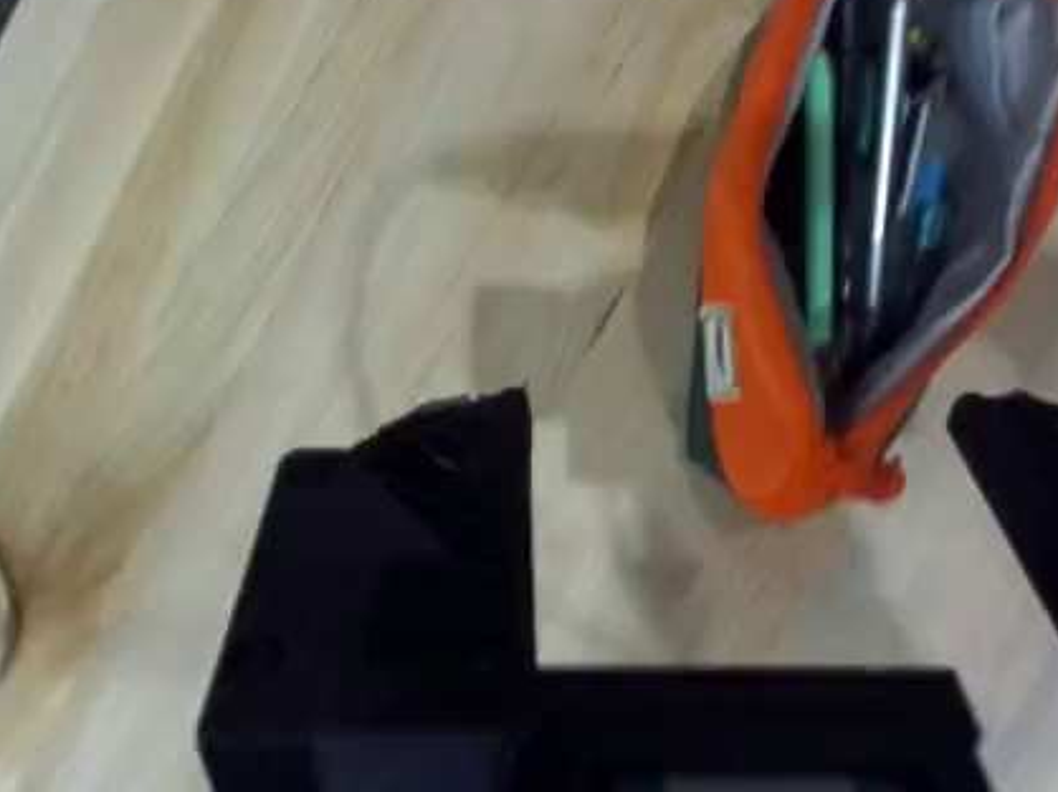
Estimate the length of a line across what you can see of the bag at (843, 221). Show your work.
Physical size ≈ 10.5 cm
Opposite edges: (708, 179), (1015, 276)
Size in pixels = √((1015 - 708)² + (276 - 179)²) = 322 px
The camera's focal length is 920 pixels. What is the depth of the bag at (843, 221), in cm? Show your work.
Distance = focal length · physical size / size in pixels = 920 · 10.5 / 322 = 30.0 cm
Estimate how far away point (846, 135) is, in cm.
35.8
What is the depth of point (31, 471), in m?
0.442
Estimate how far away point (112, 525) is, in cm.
43.9
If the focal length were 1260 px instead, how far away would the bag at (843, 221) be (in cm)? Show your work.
Distance = focal length · physical size / size in pixels = 1260 · 10.5 / 322 = 41.1 cm
